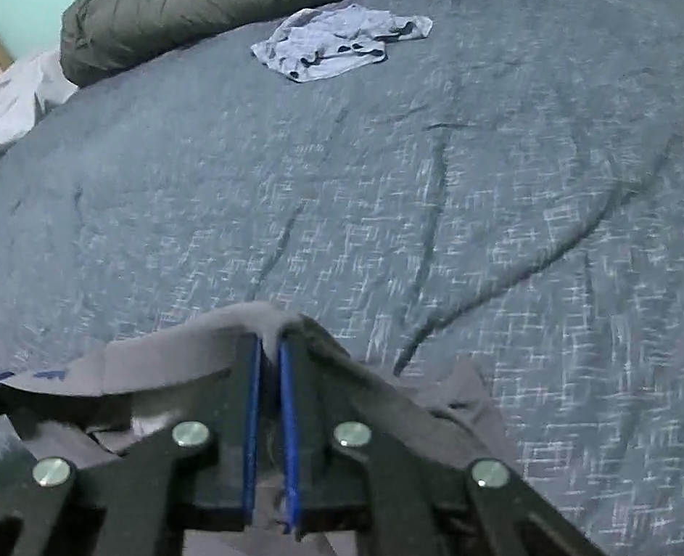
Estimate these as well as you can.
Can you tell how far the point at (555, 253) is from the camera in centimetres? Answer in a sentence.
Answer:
It's 24.4 cm away.
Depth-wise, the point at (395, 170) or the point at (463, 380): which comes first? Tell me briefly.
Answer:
The point at (463, 380), it seems.
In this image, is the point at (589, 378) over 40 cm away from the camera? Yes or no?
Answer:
no
